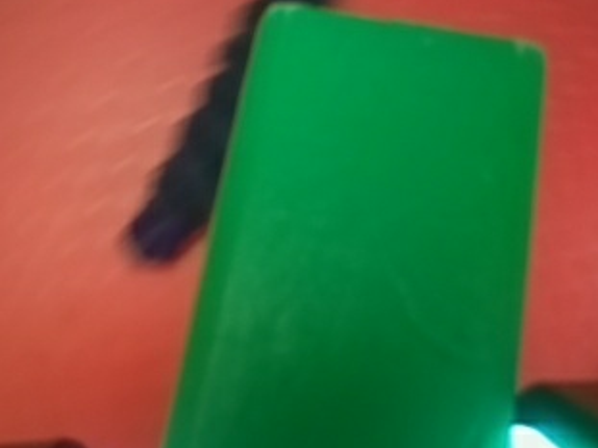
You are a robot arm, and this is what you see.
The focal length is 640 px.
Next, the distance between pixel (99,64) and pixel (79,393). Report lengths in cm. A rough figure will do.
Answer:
8 cm
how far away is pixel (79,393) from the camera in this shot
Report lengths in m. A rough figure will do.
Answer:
0.15 m
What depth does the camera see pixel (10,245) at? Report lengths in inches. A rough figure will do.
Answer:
6 in
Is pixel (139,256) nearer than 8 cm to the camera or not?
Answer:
Nope
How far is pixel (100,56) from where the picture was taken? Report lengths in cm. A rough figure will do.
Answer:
15 cm
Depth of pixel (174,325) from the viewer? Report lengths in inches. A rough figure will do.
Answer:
6 in
